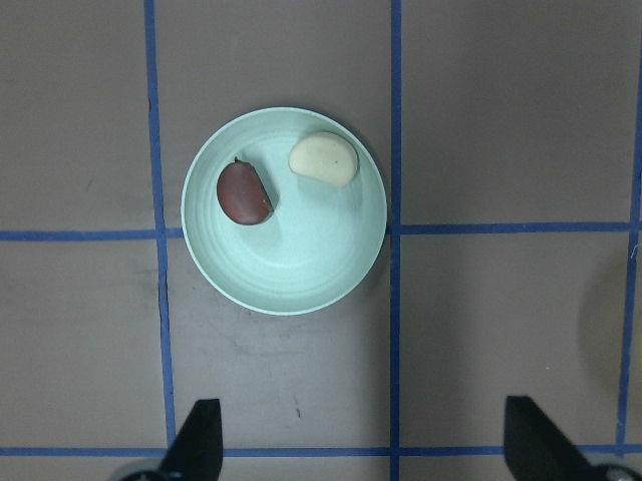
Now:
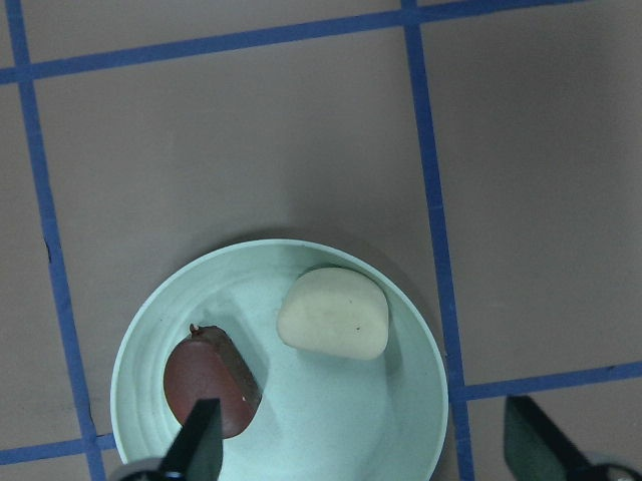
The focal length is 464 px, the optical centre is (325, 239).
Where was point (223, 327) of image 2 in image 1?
[253, 165]
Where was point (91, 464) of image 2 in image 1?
[159, 246]
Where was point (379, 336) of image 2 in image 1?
[349, 168]
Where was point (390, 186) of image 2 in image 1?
[369, 90]
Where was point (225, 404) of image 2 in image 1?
[252, 203]
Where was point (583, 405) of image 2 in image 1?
[474, 247]
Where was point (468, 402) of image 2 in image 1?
[401, 235]
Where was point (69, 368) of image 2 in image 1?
[153, 182]
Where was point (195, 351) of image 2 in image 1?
[238, 168]
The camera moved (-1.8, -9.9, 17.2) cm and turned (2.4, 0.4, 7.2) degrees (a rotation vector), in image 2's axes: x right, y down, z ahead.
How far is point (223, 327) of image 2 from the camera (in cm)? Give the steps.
In image 1: (253, 165)
Lens distortion: small
Without the rotation = (253, 165) rotated by (-2.4, -0.4, -7.2) degrees = (243, 194)
Shift in y = 194 − 327 = -133 px
Pixels from centre = 194 − 239 = -45 px
Depth = (focal length × move down − pixels from centre × move ahead) / shift = (464 × (-9.9) − (-45) × 17.2) / (-133) = (-4593.6 − (-774)) / (-133) = -3819.6 / (-133) = 28.7 cm
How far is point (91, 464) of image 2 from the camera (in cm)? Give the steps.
In image 1: (159, 246)
Lens distortion: small
Without the rotation = (159, 246) rotated by (-2.4, -0.4, -7.2) degrees = (158, 287)
Shift in y = 287 − 464 = -177 px
Pixels from centre = 287 − 239 = 48 px
Depth = (focal length × move down − pixels from centre × move ahead) / shift = (464 × (-9.9) − 48 × 17.2) / (-177) = (-4593.6 − 825.6) / (-177) = -5419.2 / (-177) = 30.6 cm
